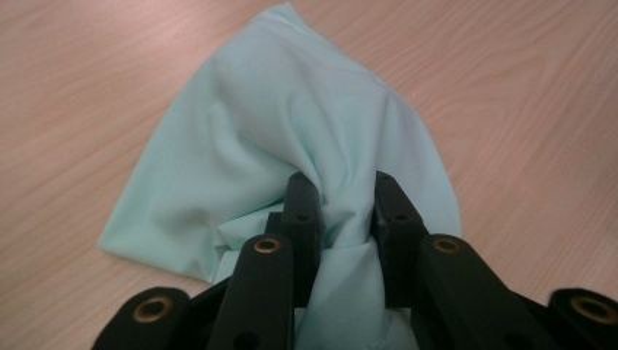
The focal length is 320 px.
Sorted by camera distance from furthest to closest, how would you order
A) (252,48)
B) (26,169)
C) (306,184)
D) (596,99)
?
(596,99) → (26,169) → (252,48) → (306,184)

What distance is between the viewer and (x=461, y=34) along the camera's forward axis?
0.239 metres

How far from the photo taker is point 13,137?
0.575 ft

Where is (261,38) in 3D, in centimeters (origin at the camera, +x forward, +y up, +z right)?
(14.7, 6.4, -2.2)

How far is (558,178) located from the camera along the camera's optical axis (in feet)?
0.615

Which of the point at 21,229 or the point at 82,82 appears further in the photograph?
the point at 82,82

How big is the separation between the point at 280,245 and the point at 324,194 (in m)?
0.029

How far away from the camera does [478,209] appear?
17.5cm

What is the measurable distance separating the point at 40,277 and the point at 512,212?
241mm

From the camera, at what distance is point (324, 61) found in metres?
0.157

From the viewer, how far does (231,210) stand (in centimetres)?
11.8

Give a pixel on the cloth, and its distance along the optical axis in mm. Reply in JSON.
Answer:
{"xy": [292, 137], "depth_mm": 105}

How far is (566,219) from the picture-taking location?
17.6cm

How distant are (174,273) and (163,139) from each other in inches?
2.40

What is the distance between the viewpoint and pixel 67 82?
0.194 meters

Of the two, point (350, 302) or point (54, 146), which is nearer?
point (350, 302)

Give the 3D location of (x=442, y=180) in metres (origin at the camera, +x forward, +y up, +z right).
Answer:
(0.142, -0.002, 0.060)

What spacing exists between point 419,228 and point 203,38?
204 millimetres
